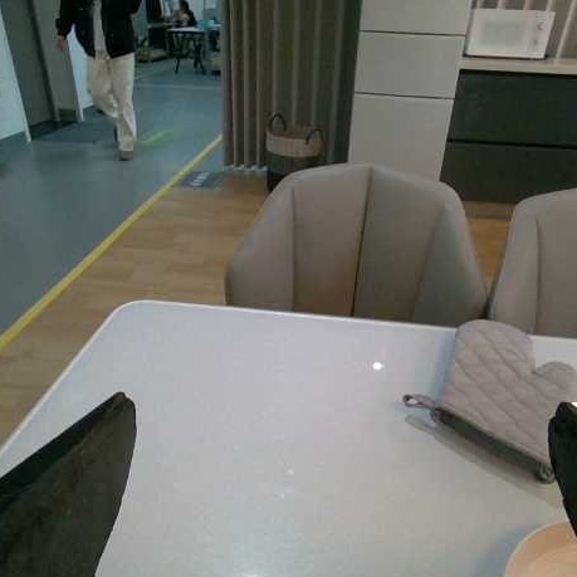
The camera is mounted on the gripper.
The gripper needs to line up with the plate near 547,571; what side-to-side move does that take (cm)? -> Looks like 21.0 centimetres right.
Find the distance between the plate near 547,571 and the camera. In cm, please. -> The camera is 42.7 centimetres from the plate near 547,571.
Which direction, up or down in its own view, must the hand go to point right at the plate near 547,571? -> Down.
